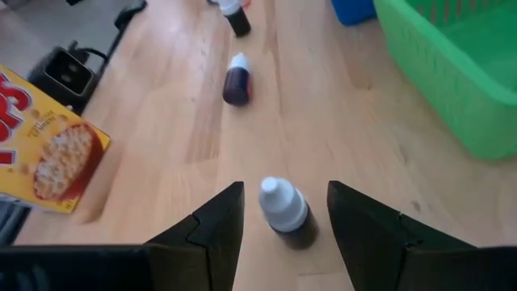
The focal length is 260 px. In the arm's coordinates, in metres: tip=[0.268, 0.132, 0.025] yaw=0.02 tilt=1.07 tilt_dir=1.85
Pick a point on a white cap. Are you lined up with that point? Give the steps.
White cap: at (284, 212)
Spot straight below the gripper: (285, 193)
Offset right in the image: about 0.001 m
Offset up in the image: about -0.011 m
Image right, in the arm's axes = (cos(yaw), sin(yaw)) = (cos(0.02), sin(0.02)) = (1.000, 0.020)
Image up, in the arm's axes = (-sin(yaw), cos(yaw)) = (-0.020, 1.000)
Move = offset right * image right + offset up * image up = 0.001 * (1.000, 0.020) + (-0.011) * (-0.020, 1.000) = (0.001, -0.011) m
New position = tip + move = (0.268, 0.132) + (0.001, -0.011) = (0.269, 0.121) m
Distance to move = sqrt(0.001^2 + (-0.011)^2) = 0.011 m
Lined up (within 0.02 m)? 0.011 < 0.02, so yes
